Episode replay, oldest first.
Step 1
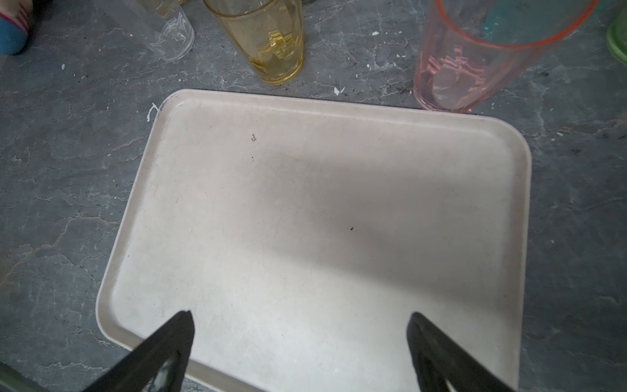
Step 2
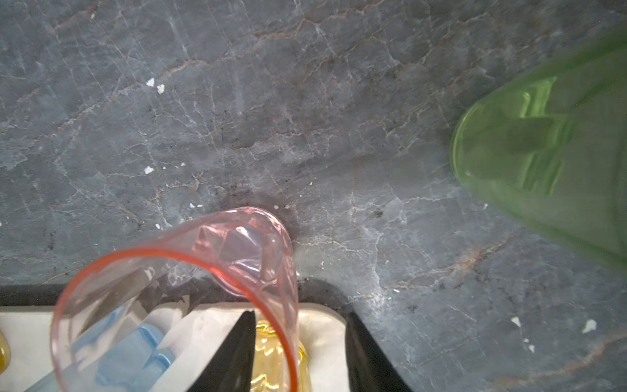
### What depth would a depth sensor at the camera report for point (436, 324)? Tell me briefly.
It's 16 centimeters away.

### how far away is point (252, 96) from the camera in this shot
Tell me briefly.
It's roughly 14 centimeters from the lens.

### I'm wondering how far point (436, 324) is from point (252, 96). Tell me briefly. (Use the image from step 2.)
I get 20 centimeters.

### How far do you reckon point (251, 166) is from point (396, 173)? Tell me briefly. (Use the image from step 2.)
Best guess: 10 centimeters.

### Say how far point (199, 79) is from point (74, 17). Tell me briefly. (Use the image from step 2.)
It's about 9 centimeters.

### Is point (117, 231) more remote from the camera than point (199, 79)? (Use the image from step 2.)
yes

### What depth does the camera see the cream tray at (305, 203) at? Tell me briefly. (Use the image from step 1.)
22 centimeters from the camera.

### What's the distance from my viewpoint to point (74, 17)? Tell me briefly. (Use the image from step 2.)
Estimated at 14 centimeters.

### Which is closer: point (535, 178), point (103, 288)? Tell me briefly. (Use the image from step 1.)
It looks like point (535, 178) is nearer.

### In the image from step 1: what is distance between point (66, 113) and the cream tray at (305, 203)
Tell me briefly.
roughly 39 centimeters

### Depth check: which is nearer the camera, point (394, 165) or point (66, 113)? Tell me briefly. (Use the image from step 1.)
Point (394, 165) is closer.

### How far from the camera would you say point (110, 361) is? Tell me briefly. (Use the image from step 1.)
Close to 24 centimeters.

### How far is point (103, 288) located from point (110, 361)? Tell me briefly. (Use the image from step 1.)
roughly 7 centimeters

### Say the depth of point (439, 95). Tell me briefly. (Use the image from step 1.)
Estimated at 18 centimeters.

